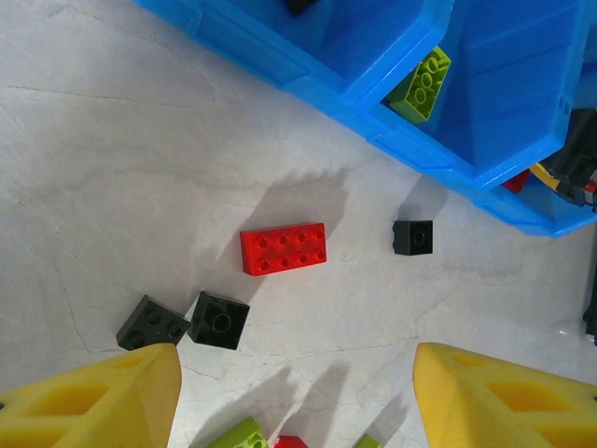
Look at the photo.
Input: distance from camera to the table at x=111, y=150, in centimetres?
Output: 22.9 centimetres
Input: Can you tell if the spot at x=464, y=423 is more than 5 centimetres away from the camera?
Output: yes
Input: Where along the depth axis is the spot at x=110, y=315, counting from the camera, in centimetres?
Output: 23.2 centimetres
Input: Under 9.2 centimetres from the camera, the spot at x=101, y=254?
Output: no
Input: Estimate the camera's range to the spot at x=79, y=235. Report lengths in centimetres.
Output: 22.2 centimetres
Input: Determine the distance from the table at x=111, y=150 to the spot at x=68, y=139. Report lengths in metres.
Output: 0.024 metres
